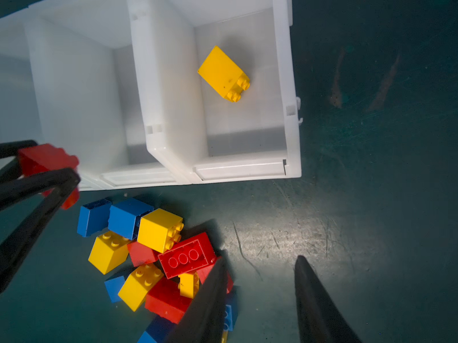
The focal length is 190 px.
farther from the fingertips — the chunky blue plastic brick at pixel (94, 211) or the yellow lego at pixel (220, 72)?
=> chunky blue plastic brick
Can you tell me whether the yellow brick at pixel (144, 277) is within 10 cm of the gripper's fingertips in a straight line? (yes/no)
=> no
